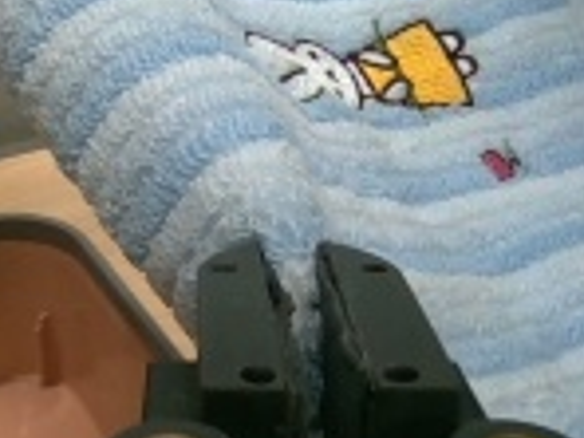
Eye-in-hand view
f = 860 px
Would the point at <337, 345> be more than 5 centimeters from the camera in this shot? Yes.
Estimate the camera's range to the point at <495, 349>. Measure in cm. 16.1
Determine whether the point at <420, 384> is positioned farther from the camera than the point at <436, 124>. No.
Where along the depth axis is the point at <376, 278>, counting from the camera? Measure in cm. 9.8
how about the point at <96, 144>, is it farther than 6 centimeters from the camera Yes.
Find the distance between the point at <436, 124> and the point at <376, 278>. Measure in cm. 9.2
